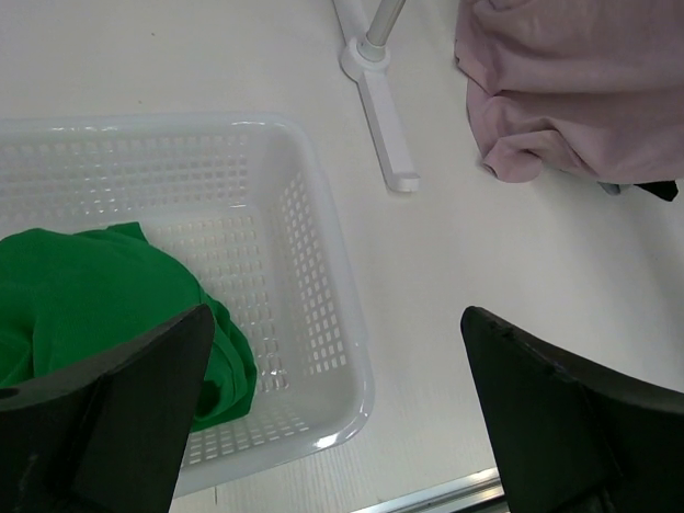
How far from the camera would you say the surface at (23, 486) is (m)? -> It's about 0.063 m away.
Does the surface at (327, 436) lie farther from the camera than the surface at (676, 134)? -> no
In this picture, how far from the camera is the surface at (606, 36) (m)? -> It's roughly 0.446 m from the lens.
